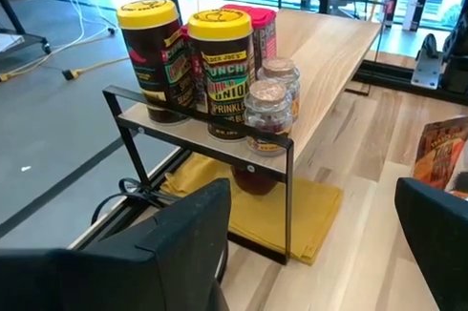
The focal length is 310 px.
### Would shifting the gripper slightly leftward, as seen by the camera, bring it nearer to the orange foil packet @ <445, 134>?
No

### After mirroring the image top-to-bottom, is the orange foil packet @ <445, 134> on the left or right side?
Right

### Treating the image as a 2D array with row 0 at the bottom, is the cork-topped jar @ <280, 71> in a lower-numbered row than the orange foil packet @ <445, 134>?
No

